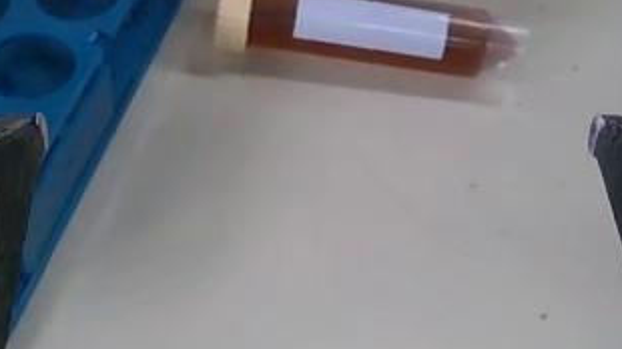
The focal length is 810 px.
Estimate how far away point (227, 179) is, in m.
0.273
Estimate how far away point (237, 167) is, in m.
0.278
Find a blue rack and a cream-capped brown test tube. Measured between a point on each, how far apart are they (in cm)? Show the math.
Blue rack: pixel (55, 39), depth ~ 25.2 cm
Cream-capped brown test tube: pixel (265, 15), depth ~ 29.2 cm
Offset in the image plane ~ 6.8 cm
Depth offset = 29.2 - 25.2 = 4.0 cm
Distance = sqrt(offset in the image plane**2 + depth offset**2) = sqrt(6.8**2 + 4.0**2) = 7.9 cm
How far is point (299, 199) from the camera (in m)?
0.270
